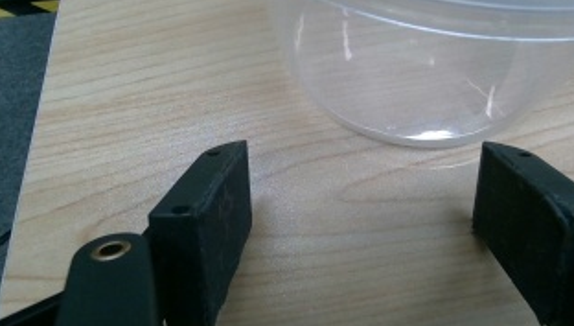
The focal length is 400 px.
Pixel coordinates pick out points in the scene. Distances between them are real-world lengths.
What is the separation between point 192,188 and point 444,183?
6.8cm

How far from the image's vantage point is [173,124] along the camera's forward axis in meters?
0.125

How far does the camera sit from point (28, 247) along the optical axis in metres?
0.111

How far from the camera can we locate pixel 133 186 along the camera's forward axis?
0.380 feet

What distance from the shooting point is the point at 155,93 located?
5.17 inches

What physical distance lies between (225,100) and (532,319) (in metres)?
0.103

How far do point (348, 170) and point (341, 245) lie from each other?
22mm

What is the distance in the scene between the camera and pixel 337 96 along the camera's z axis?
0.121 metres

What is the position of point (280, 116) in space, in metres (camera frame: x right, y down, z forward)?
(-0.002, -0.014, 0.123)

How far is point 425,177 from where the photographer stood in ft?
0.356

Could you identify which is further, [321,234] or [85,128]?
[85,128]

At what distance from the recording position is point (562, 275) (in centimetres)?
6.0

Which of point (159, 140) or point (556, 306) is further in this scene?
point (159, 140)

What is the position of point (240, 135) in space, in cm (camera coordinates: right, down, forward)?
(-1.4, -0.8, 12.2)

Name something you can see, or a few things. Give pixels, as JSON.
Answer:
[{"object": "clear plastic bowl", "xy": [414, 67]}]

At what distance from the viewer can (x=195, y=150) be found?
12.0 centimetres

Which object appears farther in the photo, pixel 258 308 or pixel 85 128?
pixel 85 128

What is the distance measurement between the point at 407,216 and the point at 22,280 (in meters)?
0.099
